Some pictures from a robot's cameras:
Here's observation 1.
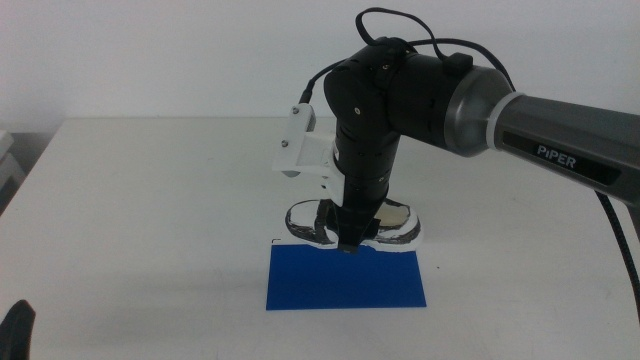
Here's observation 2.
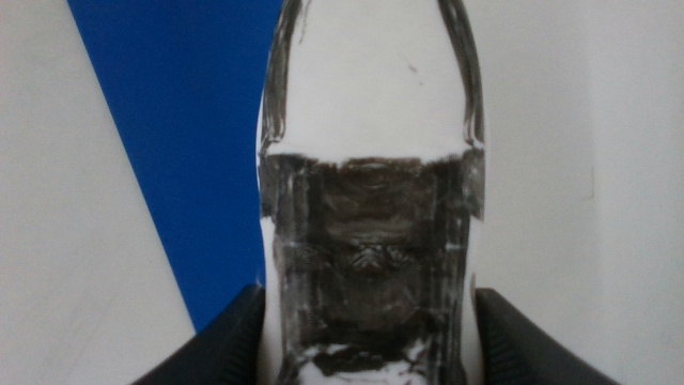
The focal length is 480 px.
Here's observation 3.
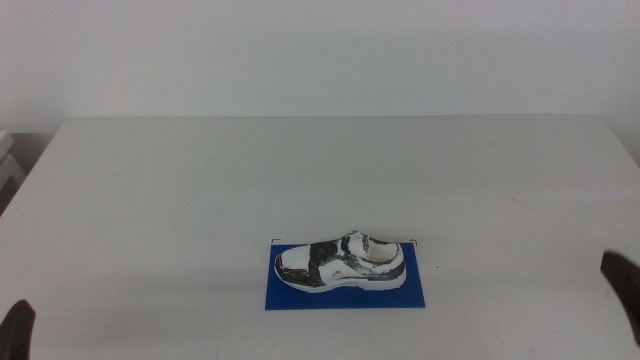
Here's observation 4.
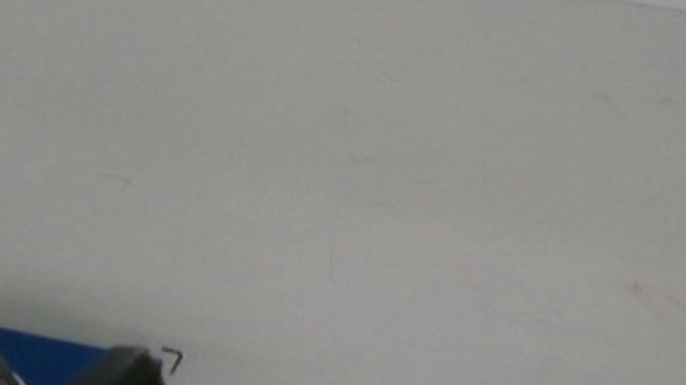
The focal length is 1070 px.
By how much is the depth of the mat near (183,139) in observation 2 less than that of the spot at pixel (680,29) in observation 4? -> 38.9 centimeters
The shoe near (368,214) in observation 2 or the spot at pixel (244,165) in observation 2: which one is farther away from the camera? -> the spot at pixel (244,165) in observation 2
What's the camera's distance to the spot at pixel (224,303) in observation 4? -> approximately 43.2 centimeters
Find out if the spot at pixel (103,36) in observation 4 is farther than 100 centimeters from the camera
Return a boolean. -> false
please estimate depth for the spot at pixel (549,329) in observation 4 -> approximately 41.6 centimeters
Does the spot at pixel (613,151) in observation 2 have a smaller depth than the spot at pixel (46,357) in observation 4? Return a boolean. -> true
